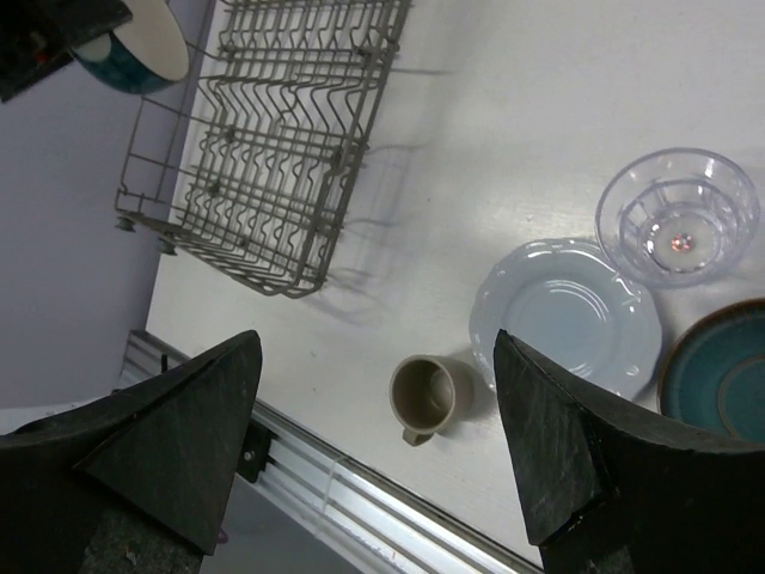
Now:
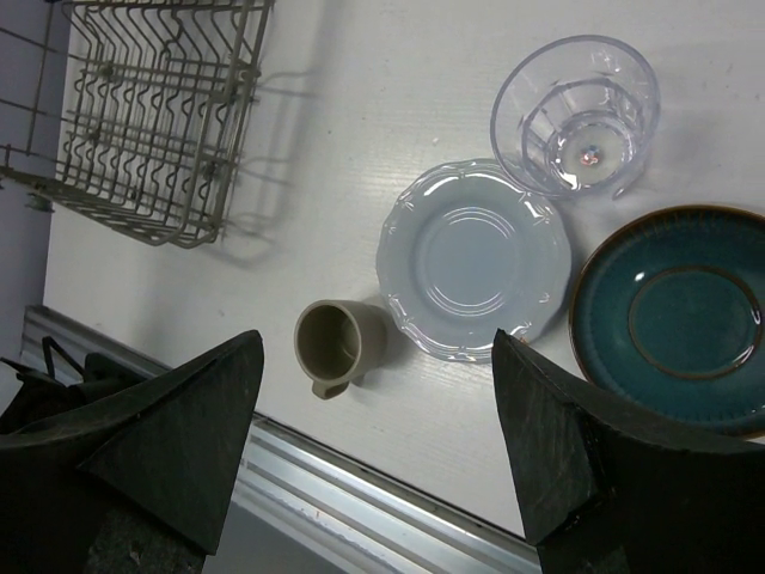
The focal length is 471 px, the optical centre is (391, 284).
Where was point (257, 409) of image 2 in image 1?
[339, 447]
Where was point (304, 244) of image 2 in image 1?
[399, 300]
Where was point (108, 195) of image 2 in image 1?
[220, 241]
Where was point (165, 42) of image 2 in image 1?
[281, 111]
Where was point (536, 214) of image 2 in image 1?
[628, 293]
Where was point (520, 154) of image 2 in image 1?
[618, 238]
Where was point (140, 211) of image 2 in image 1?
[247, 257]
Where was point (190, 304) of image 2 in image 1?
[286, 344]
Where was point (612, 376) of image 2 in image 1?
hidden
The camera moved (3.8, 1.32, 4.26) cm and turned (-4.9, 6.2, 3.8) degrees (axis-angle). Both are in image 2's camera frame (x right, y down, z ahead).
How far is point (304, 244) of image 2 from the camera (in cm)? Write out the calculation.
Match in image 1: (399, 300)
Lens distortion: small
Corrected for the turn = (399, 300) rotated by (4.9, -6.2, -3.8) degrees = (348, 261)
Parallax in x = 348 − 304 = 44 px
Pixels from centre = 348 − 391 = -43 px
Depth = (focal length × move right − pixels from centre × move ahead) / parallax = (471 × 3.8 − (-43) × 4.26) / 44 = (1789.8 − (-183.18)) / 44 = 1972.98 / 44 = 44.8 cm
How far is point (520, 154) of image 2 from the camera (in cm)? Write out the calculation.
Match in image 1: (618, 238)
Lens distortion: small
Corrected for the turn = (618, 238) rotated by (4.9, -6.2, -3.8) degrees = (556, 187)
Parallax in x = 556 − 520 = 36 px
Pixels from centre = 556 − 391 = 165 px
Depth = (focal length × move right − pixels from centre × move ahead) / parallax = (471 × 3.8 − 165 × 4.26) / 36 = (1789.8 − 702.9) / 36 = 1086.9 / 36 = 30.2 cm
